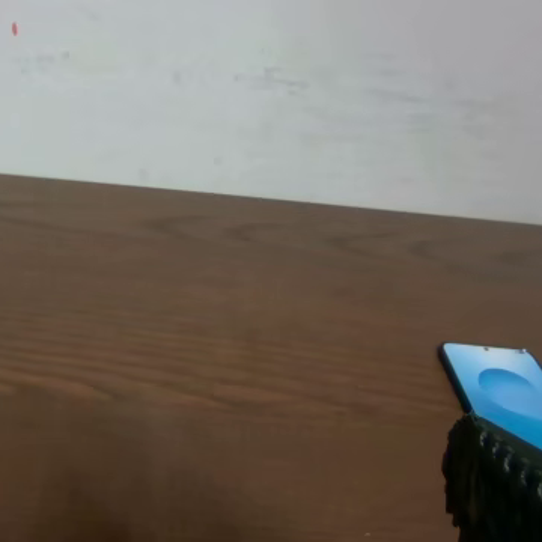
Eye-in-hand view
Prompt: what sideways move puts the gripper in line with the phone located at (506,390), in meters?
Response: 0.207 meters to the right.

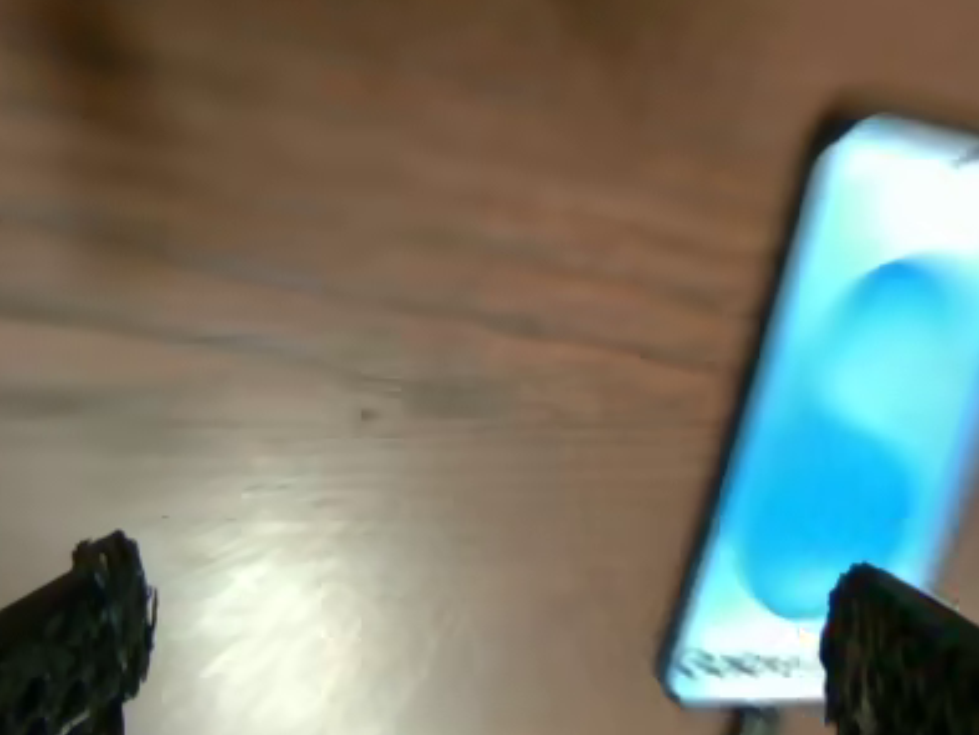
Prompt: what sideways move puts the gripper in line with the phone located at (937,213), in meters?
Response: 0.110 meters to the right.

